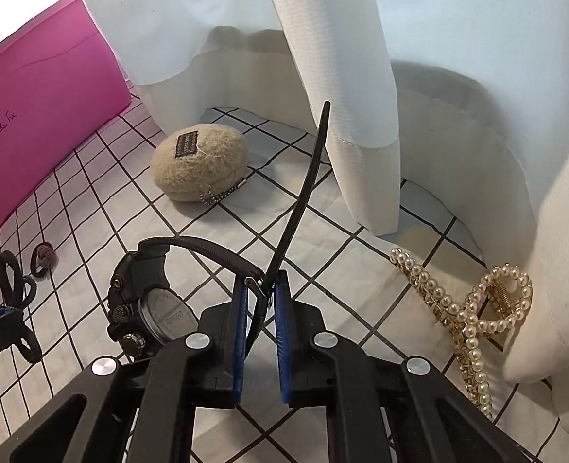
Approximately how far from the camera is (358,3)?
79mm

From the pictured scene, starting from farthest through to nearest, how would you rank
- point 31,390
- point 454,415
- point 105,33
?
point 105,33, point 31,390, point 454,415

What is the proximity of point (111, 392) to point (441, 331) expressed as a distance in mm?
156

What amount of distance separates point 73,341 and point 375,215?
0.23 m

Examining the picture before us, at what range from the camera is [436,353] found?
13.7 centimetres

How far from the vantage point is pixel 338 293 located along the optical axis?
16.6cm

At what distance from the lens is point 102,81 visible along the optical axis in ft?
0.97

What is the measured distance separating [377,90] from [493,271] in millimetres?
104

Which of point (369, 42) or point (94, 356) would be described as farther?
point (94, 356)

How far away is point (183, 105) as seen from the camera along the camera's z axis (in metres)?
0.25

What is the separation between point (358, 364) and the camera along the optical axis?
2.82 inches

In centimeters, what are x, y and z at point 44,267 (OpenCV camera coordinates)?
(-21.3, 3.6, 20.4)

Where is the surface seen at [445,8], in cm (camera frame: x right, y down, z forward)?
(8.6, -11.0, 10.4)

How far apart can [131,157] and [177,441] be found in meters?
0.29

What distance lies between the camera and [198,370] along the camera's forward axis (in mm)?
71

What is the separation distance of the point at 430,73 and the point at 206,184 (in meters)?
0.16

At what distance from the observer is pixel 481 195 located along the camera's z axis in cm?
15.2

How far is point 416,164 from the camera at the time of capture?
191 millimetres

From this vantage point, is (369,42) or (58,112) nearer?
(369,42)

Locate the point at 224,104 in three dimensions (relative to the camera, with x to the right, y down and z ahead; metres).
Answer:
(-0.063, -0.137, 0.298)

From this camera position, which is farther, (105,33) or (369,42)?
(105,33)

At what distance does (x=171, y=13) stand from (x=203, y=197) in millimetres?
164

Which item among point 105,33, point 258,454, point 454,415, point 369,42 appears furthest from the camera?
point 105,33
